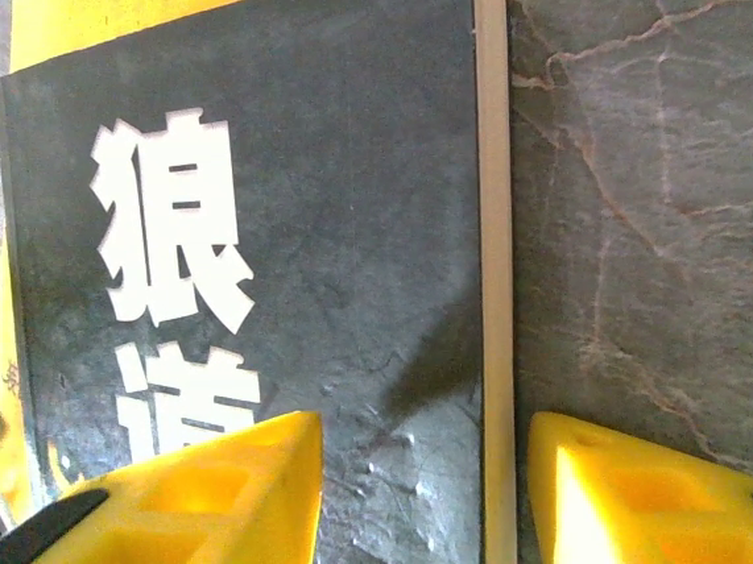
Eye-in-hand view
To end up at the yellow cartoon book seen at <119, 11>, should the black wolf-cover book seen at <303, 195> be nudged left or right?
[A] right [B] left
B
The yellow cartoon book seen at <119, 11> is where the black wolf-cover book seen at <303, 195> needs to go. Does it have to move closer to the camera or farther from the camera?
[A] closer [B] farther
B
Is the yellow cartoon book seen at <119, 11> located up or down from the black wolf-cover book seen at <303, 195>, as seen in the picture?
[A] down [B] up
B
